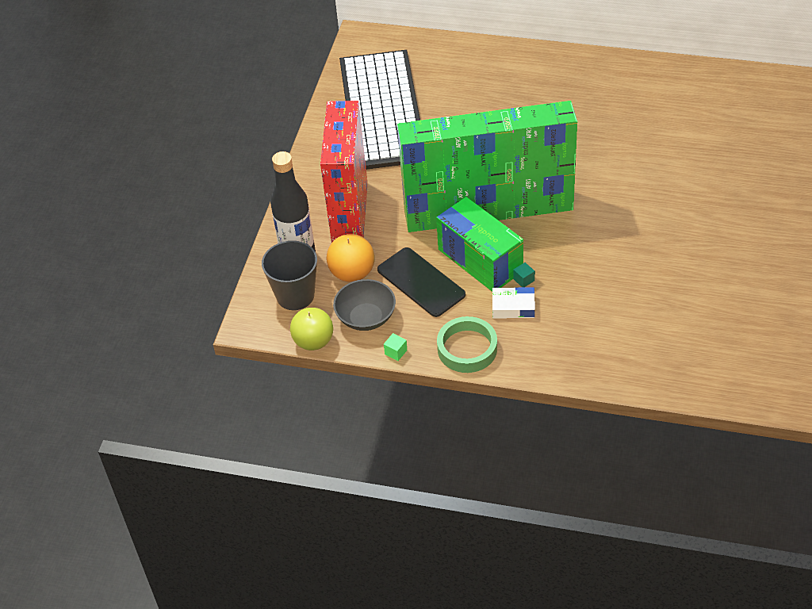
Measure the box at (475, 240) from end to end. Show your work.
Actual size ≈ 14.8 cm
Edges: (442, 214), (512, 269)
Apparent size = √((512 - 442)² + (269 - 214)²) = 89 px
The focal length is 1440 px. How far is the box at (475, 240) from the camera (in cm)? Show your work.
Distance = focal length · actual size / apparent size = 1440 · 14.8 / 89 = 239.5 cm
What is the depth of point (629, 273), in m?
2.361
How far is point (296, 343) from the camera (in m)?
2.269
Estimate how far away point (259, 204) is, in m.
3.504
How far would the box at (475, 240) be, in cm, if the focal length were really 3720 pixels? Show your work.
Distance = focal length · actual size / apparent size = 3720 · 14.8 / 89 = 618.6 cm
